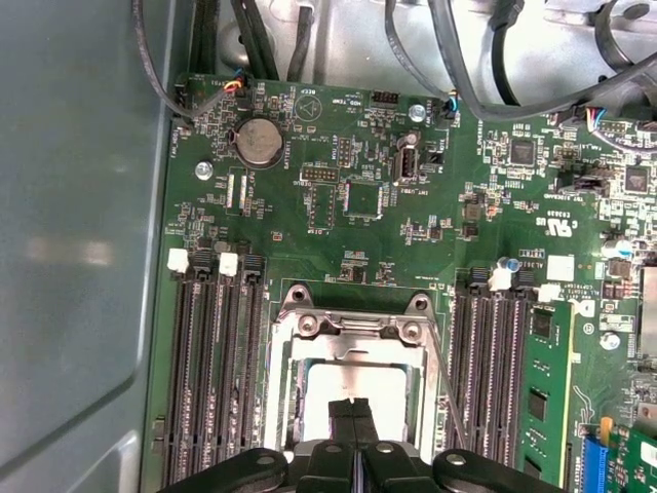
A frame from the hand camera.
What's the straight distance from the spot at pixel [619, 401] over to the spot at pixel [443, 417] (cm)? 8.6
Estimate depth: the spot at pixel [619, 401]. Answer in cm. 19.1
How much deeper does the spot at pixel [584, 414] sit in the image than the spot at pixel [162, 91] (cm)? 3.6
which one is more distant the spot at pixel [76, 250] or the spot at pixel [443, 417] spot at pixel [443, 417]
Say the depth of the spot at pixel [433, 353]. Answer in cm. 18.4
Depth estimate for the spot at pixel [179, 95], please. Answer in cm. 17.3
